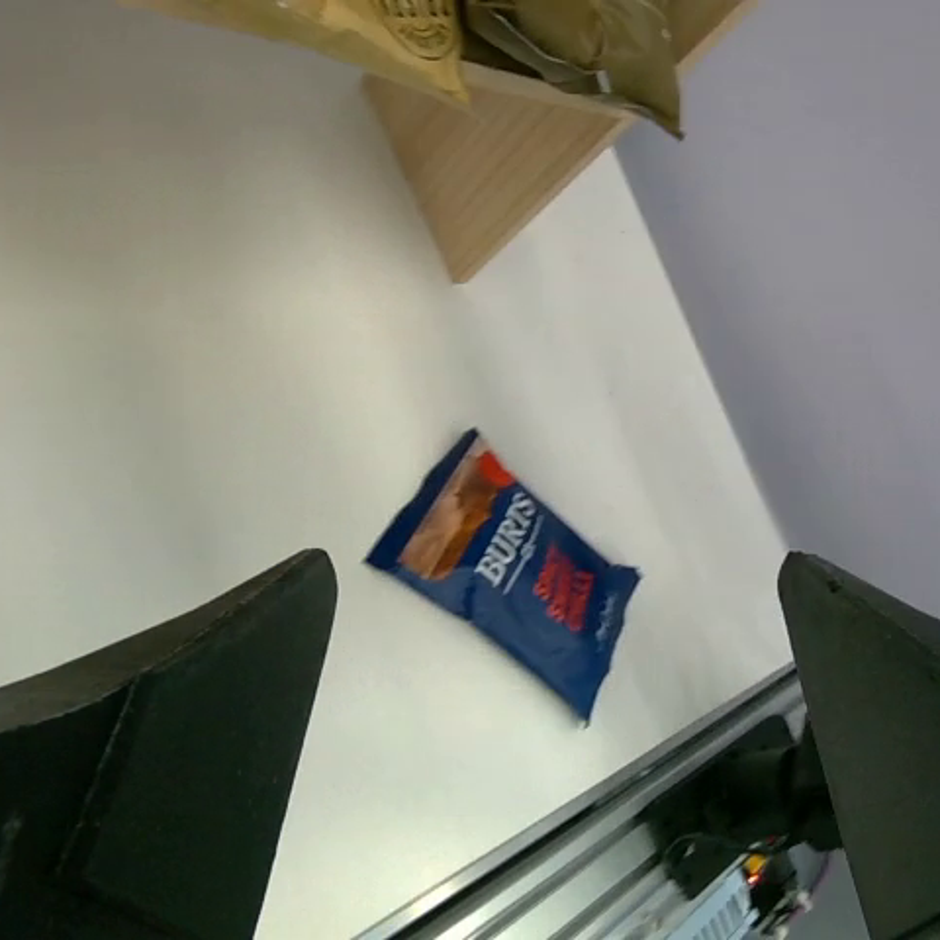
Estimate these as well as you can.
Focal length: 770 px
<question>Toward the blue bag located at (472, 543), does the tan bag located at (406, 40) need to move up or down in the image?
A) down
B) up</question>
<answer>A)</answer>
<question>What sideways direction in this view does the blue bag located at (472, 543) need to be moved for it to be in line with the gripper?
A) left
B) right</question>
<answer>B)</answer>
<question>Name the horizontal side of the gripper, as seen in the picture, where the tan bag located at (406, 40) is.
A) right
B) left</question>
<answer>B)</answer>
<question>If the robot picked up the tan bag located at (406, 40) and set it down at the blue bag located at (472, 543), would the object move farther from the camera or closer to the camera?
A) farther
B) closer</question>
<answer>A)</answer>
